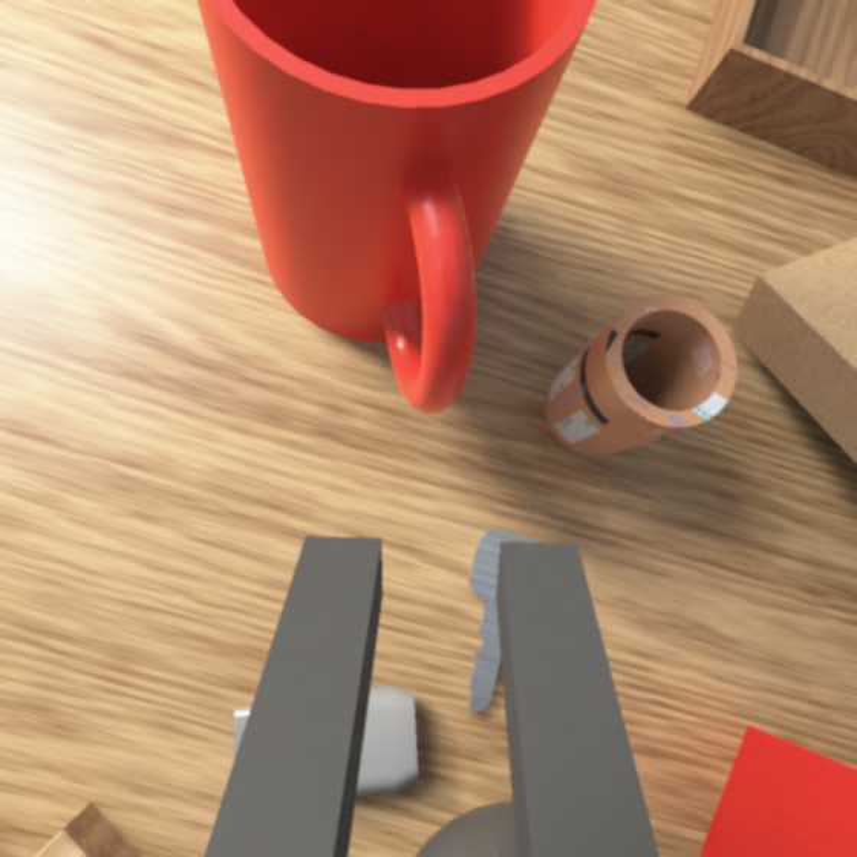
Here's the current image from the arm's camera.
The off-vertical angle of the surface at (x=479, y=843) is 14°.
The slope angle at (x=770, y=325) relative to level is 90°.
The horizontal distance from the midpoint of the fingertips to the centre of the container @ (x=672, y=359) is 8.2 cm.
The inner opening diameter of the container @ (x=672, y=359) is 2.6 cm.
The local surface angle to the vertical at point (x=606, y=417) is 1°.
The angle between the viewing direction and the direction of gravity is 13°.
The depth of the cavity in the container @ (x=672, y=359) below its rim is 5.1 cm.
